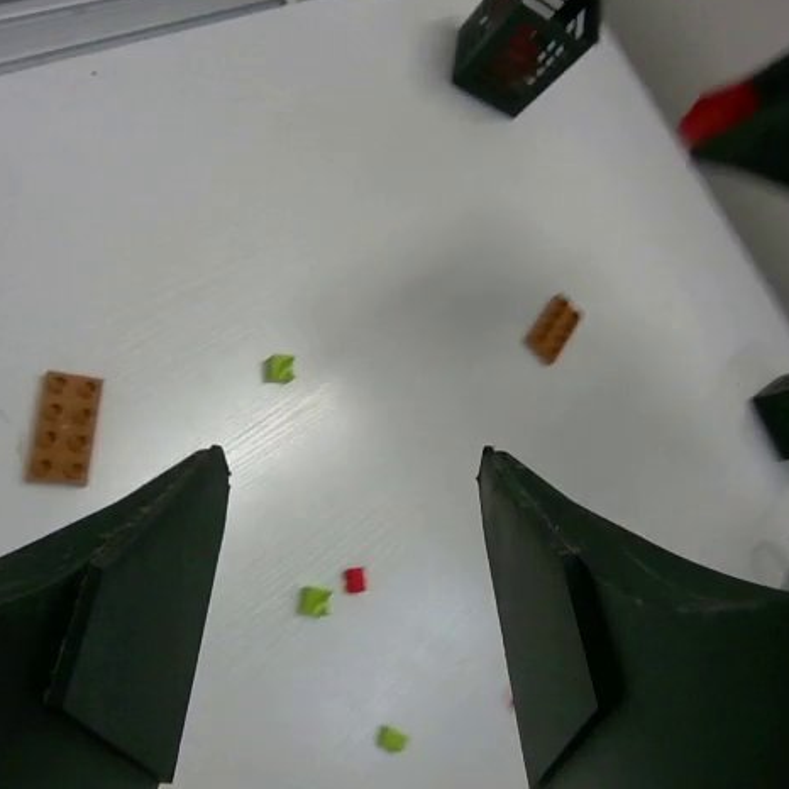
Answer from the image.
If someone accidentally deleted half the image and the orange-brown lego at [63, 441] vanished, which half went, left or right? Return JSON.
Answer:
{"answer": "left"}
Is the orange-brown lego at [63, 441] closer to the image's left edge than to its right edge? Return JSON.
Answer:
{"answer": "yes"}
